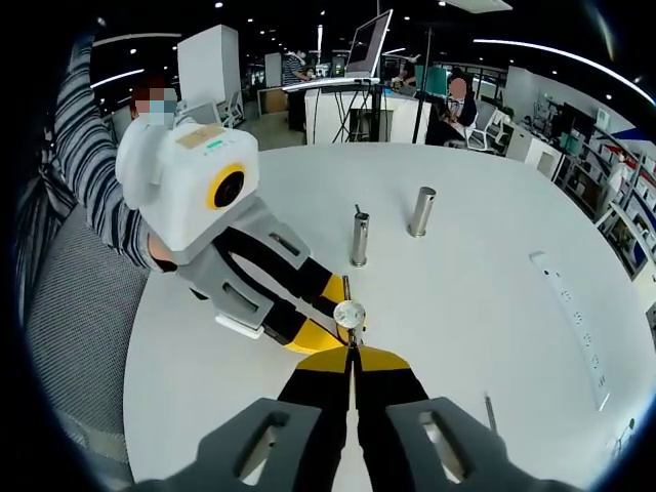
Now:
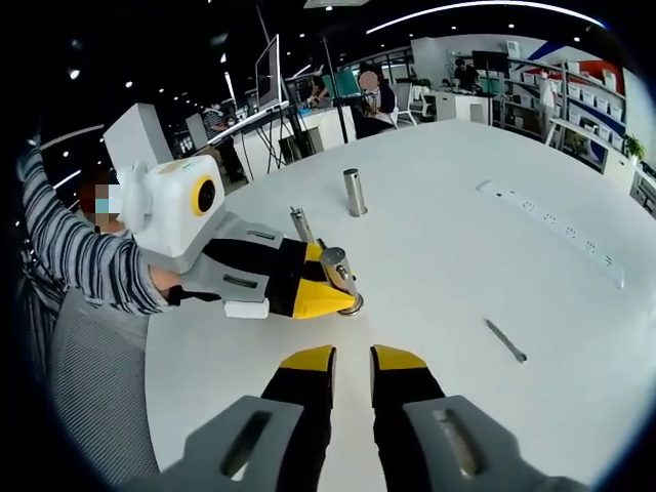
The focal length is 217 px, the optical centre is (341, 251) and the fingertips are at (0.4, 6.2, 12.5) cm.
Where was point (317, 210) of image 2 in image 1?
[377, 211]
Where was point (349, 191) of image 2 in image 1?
[417, 208]
